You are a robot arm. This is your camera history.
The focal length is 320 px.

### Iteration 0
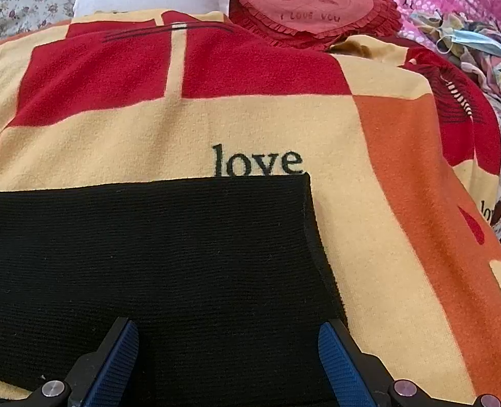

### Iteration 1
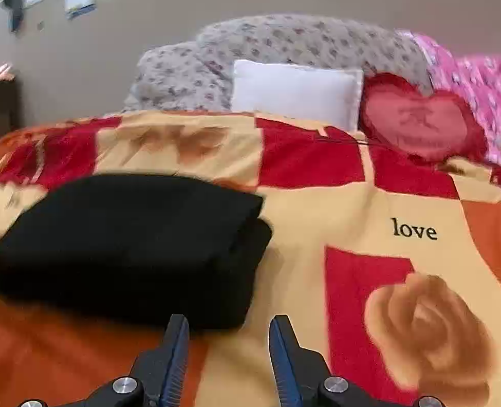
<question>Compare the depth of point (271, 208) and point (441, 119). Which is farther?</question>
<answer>point (441, 119)</answer>
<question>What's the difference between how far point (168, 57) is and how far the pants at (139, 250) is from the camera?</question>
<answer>roughly 0.865 metres</answer>
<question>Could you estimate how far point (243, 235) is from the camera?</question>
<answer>roughly 0.205 metres</answer>
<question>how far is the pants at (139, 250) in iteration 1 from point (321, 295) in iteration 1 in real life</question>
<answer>roughly 0.130 metres</answer>
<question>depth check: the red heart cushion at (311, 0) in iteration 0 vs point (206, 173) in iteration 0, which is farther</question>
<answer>the red heart cushion at (311, 0) in iteration 0</answer>
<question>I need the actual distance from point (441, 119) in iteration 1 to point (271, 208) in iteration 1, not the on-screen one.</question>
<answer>roughly 0.774 metres</answer>
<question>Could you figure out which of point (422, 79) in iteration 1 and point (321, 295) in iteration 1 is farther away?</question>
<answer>point (422, 79) in iteration 1</answer>
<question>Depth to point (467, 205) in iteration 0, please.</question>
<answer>roughly 0.197 metres</answer>
